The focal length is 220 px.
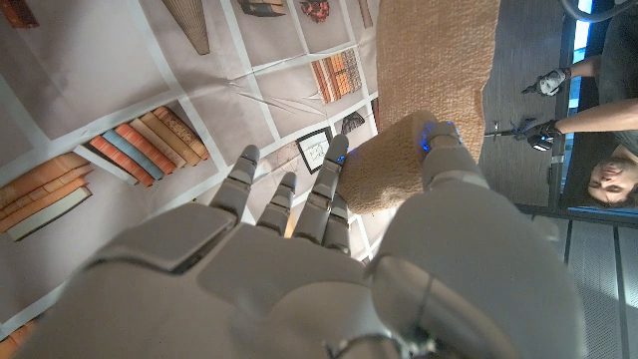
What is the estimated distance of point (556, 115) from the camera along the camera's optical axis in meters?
1.517

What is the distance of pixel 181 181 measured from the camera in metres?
0.399

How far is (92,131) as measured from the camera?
336 millimetres

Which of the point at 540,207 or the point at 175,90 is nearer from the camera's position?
the point at 175,90

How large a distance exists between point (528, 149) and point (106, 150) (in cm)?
231.8

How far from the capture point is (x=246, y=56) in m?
0.470

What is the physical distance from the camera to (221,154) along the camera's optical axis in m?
0.436

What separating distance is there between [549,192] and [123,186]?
8.031 feet

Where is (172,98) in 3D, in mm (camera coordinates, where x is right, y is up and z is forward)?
(-267, 147, 394)

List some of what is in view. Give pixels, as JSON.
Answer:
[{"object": "wrap", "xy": [429, 80]}, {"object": "person", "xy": [607, 178]}]

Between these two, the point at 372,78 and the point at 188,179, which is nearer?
the point at 188,179

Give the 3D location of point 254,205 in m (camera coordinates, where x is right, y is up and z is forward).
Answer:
(-0.151, -0.038, 0.488)

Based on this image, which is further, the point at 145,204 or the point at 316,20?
the point at 316,20

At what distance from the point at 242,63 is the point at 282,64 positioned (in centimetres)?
9.1

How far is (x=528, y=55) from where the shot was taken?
4.913ft

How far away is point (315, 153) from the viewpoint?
2.015 feet

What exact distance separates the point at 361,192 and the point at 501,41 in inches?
82.61

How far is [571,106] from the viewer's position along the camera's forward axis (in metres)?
1.455
